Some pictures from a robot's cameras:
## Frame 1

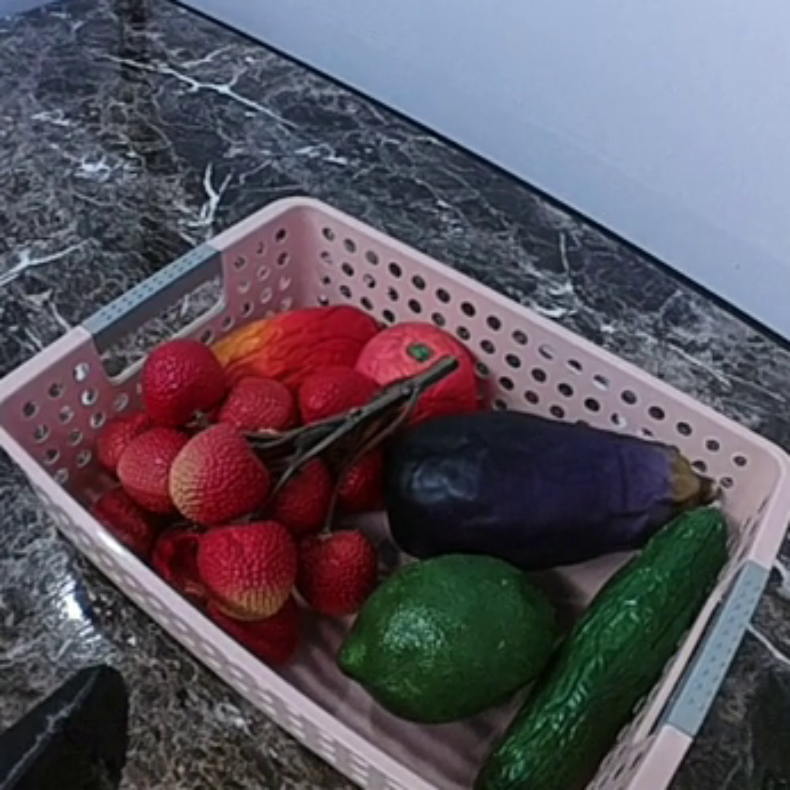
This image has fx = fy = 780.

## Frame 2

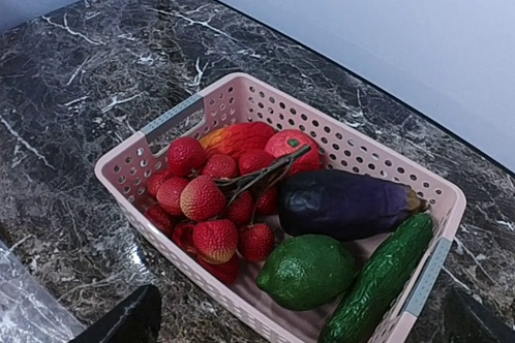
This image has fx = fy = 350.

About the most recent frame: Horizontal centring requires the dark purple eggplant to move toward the left.
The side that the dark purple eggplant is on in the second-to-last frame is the right.
